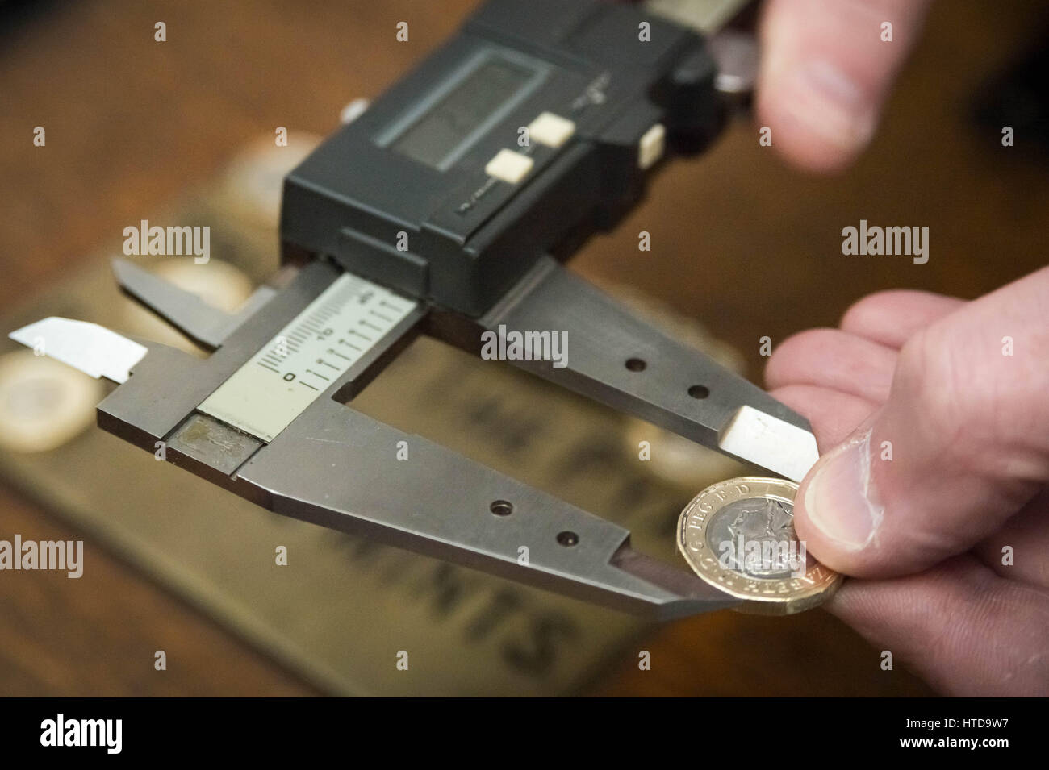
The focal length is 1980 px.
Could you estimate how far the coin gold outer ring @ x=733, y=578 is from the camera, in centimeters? 26.4 centimeters.
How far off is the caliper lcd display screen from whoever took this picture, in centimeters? 31.1 centimeters.
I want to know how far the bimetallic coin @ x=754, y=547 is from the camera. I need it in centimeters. 27.0 centimeters.
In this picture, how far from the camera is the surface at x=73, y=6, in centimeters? 44.6 centimeters.
